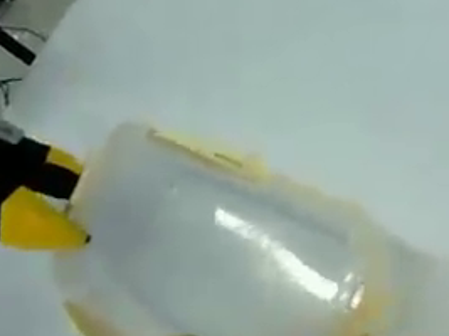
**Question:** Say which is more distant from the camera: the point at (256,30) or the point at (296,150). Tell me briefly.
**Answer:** the point at (256,30)

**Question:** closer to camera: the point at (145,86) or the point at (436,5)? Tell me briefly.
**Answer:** The point at (436,5) is nearer the lens.

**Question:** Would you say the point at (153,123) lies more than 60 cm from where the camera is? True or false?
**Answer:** False

